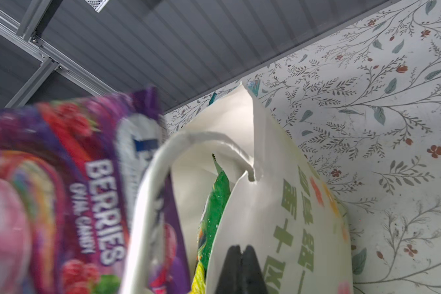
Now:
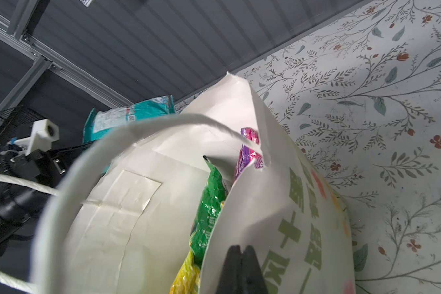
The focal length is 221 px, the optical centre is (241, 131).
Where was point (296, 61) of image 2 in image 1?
[299, 69]
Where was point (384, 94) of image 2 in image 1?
[384, 104]
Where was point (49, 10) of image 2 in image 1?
[58, 14]
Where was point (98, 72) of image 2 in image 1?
[103, 74]
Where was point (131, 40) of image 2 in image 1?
[137, 45]
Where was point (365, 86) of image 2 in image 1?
[365, 95]
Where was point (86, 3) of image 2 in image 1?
[97, 9]
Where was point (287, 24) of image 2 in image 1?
[290, 33]
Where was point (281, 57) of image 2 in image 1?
[284, 65]
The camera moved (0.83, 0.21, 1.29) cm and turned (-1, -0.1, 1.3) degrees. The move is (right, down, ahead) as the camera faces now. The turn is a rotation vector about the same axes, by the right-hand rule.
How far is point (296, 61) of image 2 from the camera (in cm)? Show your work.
Same point in image 1: (299, 69)
Lens distortion: small
With the camera's turn undone = (299, 69) rotated by (1, 0.1, -1.3) degrees = (298, 63)
Shift in x = 298 - 296 = 2 px, too small to triangulate
Estimated depth: about 51.7 cm
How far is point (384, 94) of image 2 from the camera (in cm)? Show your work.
Same point in image 1: (384, 104)
Lens distortion: small
With the camera's turn undone = (384, 104) rotated by (1, 0.1, -1.3) degrees = (384, 97)
Shift in y = 97 - 94 = 3 px, too small to triangulate
Estimated depth: about 34.8 cm
